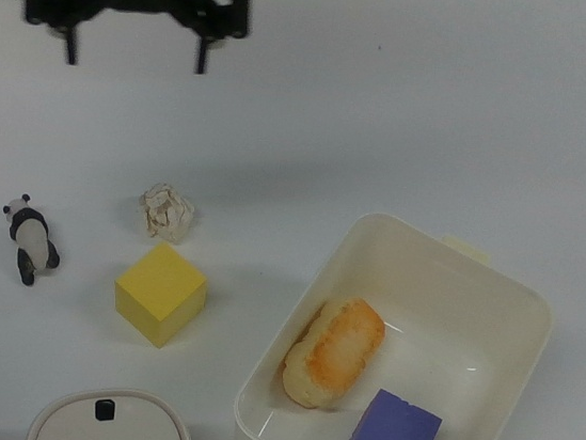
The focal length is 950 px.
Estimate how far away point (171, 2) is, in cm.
60.5
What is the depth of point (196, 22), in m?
0.625
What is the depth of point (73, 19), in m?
0.638
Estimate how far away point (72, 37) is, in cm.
65.8
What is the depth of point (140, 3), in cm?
62.0
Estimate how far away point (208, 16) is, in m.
0.644
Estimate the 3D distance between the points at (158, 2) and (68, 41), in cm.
8.4
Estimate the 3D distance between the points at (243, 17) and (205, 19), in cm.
2.6
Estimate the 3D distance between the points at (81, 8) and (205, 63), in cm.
10.2
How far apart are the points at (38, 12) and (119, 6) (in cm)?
5.4
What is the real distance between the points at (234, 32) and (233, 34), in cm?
0.2
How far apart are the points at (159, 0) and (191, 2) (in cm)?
3.3
